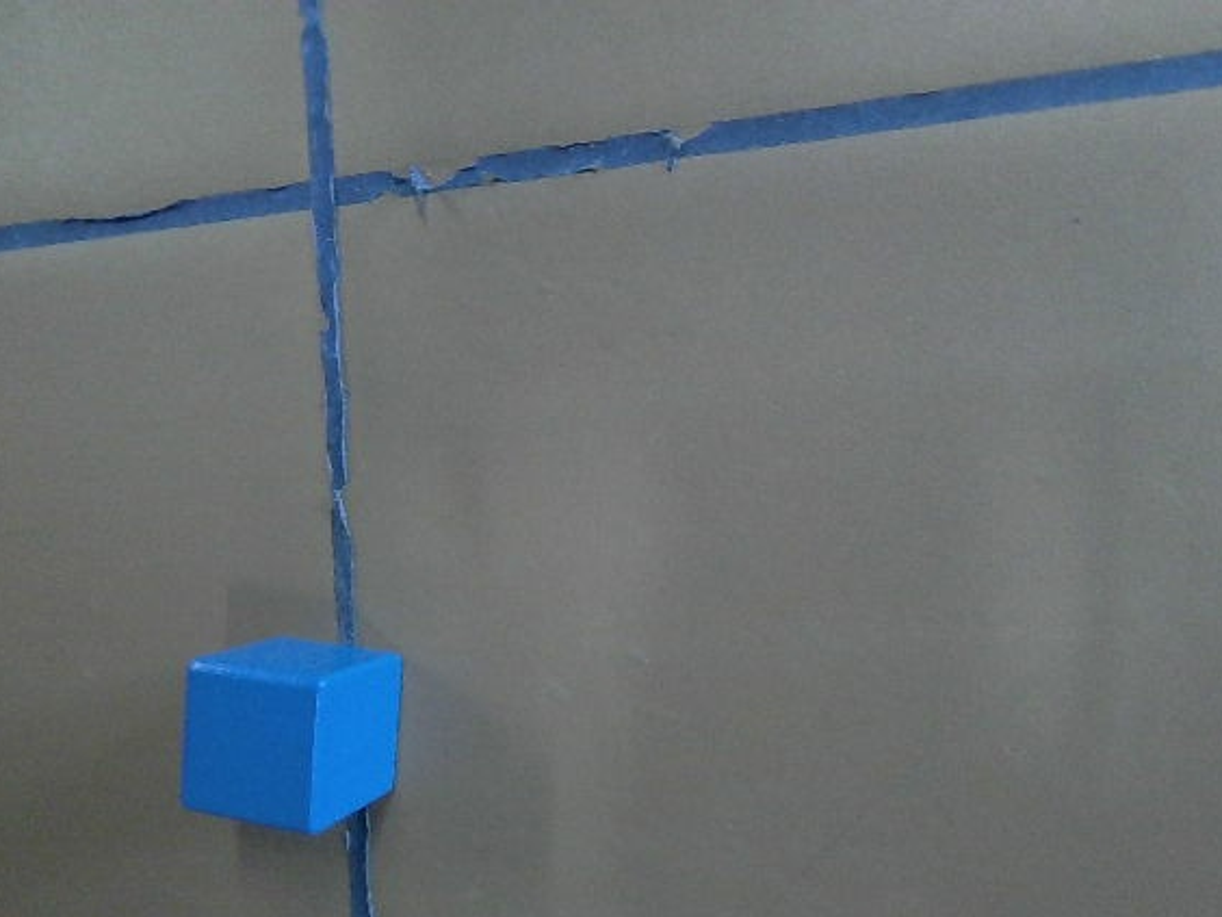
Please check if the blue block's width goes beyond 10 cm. no
